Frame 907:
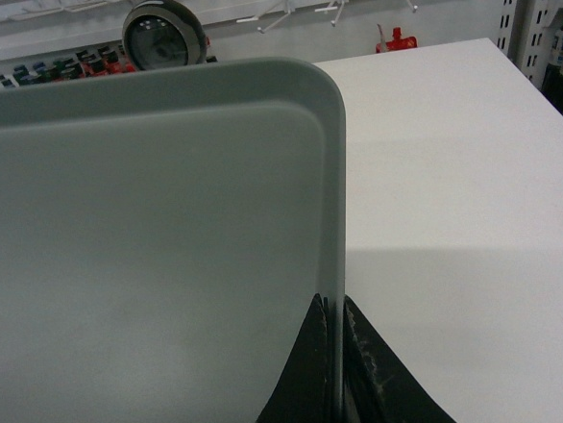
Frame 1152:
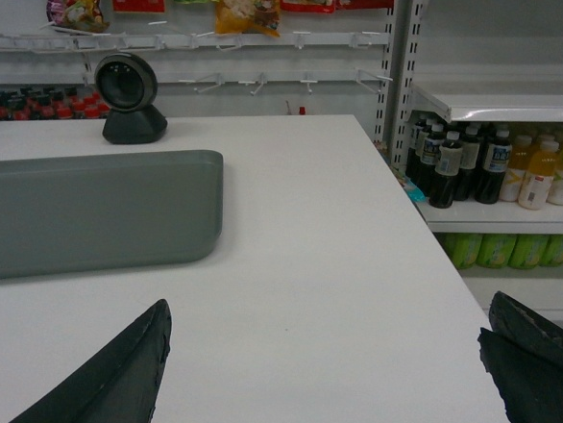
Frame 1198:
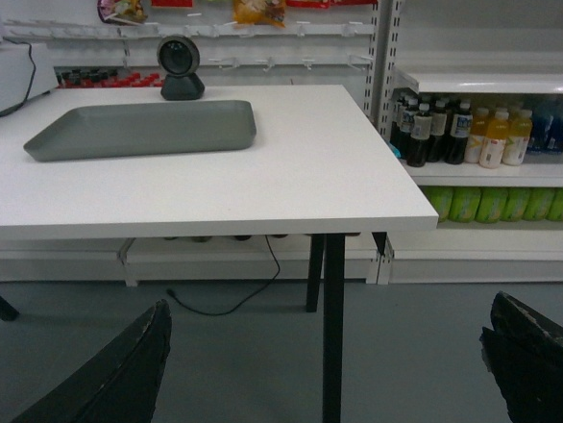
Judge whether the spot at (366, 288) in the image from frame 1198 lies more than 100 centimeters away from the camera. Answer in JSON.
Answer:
{"answer": true}
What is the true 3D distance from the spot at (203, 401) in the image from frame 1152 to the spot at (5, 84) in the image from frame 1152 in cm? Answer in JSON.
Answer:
{"answer_cm": 134.8}
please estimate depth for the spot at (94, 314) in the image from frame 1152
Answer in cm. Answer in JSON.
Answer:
{"answer_cm": 29.7}
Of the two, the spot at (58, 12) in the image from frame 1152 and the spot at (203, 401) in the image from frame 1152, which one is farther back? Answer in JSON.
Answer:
{"answer": "spot at (58, 12) in the image from frame 1152"}
